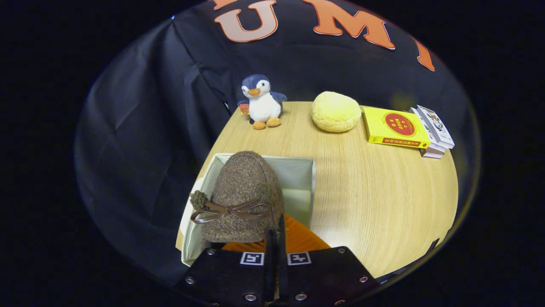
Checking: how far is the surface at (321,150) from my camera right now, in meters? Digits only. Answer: 0.416
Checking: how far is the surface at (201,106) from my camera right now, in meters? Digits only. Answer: 0.733
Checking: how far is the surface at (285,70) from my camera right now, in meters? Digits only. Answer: 0.543
